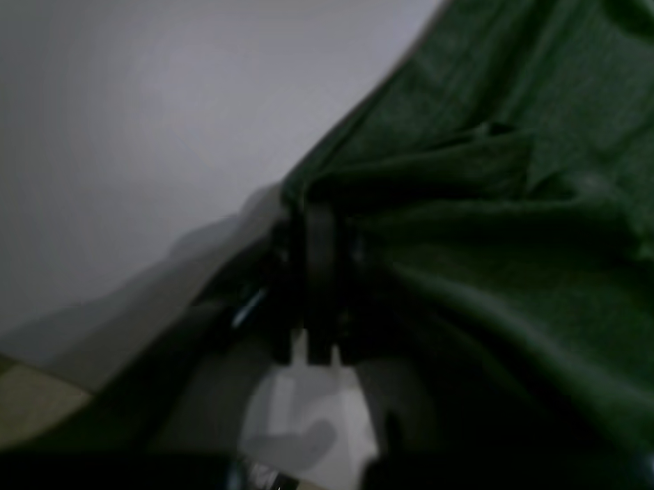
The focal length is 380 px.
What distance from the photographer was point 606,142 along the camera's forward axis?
0.540ft

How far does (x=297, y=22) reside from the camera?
115 mm

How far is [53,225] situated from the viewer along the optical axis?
0.09 metres

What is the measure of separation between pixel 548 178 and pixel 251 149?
11.8 cm

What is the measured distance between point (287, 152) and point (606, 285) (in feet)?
0.46

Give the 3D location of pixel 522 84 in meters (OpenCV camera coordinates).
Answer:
(0.078, -0.064, 0.155)

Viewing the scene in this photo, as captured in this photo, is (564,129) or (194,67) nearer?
(194,67)

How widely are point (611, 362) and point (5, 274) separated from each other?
0.21m

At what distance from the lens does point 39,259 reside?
0.09 metres

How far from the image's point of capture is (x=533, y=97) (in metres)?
0.16

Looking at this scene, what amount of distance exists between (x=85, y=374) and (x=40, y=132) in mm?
63

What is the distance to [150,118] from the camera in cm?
10.1

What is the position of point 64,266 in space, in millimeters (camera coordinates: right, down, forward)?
(-67, 6, 93)

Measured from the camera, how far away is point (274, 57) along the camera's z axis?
113 millimetres

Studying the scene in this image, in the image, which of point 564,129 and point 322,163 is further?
point 564,129

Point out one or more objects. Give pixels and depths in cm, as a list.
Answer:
- bare table (67, 133): 9.4 cm

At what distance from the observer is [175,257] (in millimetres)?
102
